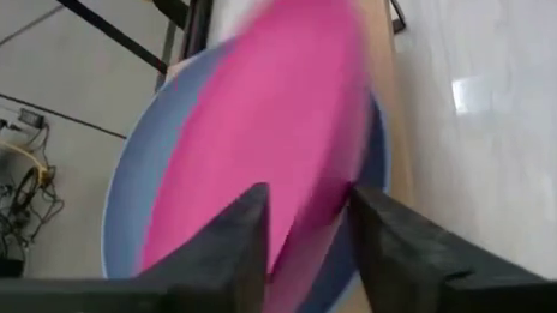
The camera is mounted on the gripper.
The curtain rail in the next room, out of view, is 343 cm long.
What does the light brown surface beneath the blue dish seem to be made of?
Wood
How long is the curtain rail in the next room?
343 cm
How far is pixel [5, 212] away from the blue plate at [136, 163]? Roughly is fine.
238 centimetres
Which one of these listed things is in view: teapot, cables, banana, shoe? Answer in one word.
Cables
Need depth of pixel [53, 16] from the camera. Roughly is fine.
281 centimetres
Is pixel [247, 12] more remote from the camera than the blue plate at [136, 163]?
Yes
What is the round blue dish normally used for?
It is normally used for holding or serving food.
